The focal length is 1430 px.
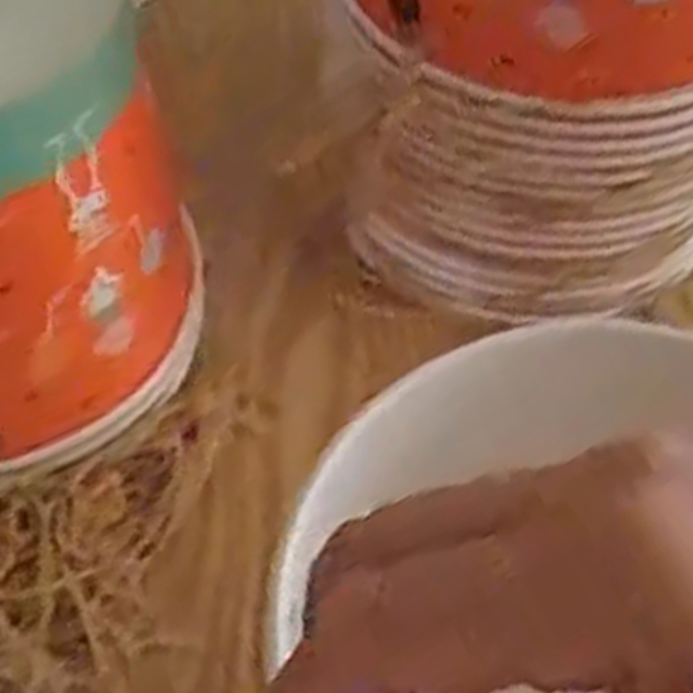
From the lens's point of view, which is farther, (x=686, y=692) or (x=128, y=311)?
(x=128, y=311)

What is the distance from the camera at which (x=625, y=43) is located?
0.43 metres

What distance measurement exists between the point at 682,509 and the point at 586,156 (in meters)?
0.25

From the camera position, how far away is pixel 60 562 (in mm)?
441

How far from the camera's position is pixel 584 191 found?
1.567ft

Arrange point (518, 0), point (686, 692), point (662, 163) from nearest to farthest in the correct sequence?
point (686, 692) < point (518, 0) < point (662, 163)

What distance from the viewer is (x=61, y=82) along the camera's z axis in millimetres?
397

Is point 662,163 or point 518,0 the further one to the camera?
point 662,163

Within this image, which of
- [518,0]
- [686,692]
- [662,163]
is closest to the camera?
[686,692]

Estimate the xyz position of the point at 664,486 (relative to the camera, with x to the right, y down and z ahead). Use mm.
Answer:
(50, 22, 226)

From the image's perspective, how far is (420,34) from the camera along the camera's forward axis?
0.44 meters

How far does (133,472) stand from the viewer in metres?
0.48

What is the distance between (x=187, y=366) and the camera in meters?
0.51

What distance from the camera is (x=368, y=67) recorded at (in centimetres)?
46.8

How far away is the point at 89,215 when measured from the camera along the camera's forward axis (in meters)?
0.41

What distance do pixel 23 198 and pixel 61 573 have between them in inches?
4.61

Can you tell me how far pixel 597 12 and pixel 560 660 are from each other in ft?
0.82

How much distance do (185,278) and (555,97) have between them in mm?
144

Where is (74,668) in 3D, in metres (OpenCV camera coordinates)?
(-0.080, 0.094, 0.432)

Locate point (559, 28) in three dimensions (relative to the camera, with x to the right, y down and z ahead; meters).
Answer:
(0.065, -0.097, 0.426)

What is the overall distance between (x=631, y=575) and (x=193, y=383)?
0.30 metres

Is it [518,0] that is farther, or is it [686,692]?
[518,0]

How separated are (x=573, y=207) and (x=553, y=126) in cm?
4.4
